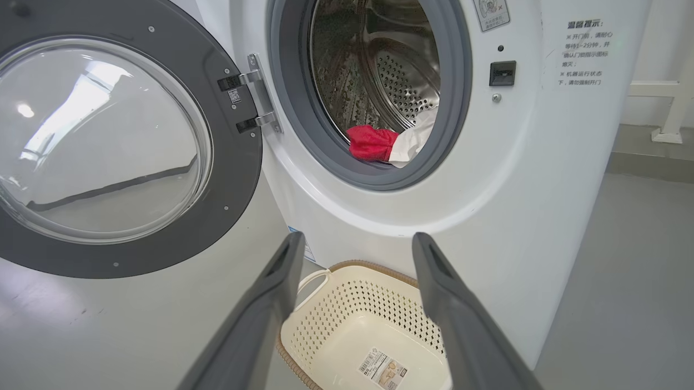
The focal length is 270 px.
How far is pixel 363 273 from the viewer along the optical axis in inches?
21.37

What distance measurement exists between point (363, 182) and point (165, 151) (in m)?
0.32

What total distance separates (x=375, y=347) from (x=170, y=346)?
0.51 meters

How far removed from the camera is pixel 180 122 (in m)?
0.44

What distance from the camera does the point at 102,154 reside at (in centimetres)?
39.4

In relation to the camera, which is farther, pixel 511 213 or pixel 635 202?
pixel 635 202

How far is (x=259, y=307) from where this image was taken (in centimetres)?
7.0

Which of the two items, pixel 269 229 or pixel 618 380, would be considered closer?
pixel 618 380

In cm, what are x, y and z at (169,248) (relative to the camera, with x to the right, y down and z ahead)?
(-32.6, 9.9, 49.3)

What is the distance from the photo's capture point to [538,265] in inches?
12.19

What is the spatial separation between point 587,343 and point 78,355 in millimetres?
1168

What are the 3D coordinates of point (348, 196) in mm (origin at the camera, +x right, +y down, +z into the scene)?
(1, 3, 513)

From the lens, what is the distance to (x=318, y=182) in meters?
0.55

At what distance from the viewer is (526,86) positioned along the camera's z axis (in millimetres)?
248

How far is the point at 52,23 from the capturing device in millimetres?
340

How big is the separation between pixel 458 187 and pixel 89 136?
506 millimetres

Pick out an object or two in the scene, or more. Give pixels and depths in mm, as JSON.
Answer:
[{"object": "basket", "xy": [356, 307], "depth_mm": 586}]
